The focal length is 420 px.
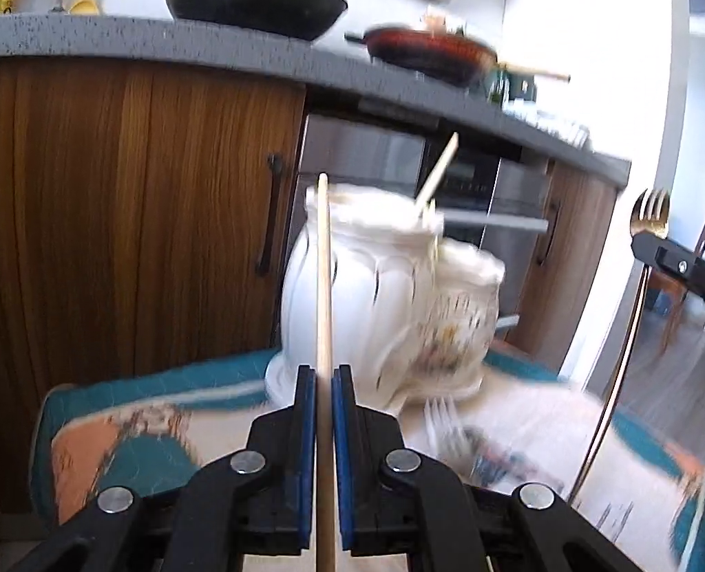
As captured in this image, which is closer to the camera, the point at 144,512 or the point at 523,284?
the point at 144,512

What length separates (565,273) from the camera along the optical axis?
3.415 feet

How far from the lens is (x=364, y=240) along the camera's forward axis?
225 millimetres

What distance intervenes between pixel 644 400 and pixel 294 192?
1746mm

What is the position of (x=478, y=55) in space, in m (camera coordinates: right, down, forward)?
(0.289, -0.510, 0.816)

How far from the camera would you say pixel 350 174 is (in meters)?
0.559

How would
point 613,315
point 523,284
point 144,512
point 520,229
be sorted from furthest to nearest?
point 613,315 → point 523,284 → point 520,229 → point 144,512

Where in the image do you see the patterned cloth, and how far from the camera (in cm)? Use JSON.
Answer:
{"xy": [120, 433], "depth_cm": 22.2}

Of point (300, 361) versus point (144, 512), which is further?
point (300, 361)

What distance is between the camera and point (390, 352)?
9.56 inches

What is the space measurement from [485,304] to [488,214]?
0.508 meters

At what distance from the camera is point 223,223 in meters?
0.488

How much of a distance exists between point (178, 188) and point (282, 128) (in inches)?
5.66

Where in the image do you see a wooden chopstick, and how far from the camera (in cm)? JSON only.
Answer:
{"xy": [322, 295], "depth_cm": 15.0}

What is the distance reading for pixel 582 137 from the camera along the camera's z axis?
1.067 metres

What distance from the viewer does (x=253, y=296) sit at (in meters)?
0.550

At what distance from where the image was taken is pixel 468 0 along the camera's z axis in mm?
1203

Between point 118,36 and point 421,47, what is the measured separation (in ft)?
2.199

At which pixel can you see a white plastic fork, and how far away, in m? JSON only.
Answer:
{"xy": [438, 416], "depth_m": 0.306}

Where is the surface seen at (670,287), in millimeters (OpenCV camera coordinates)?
(1868, 20, 1970)
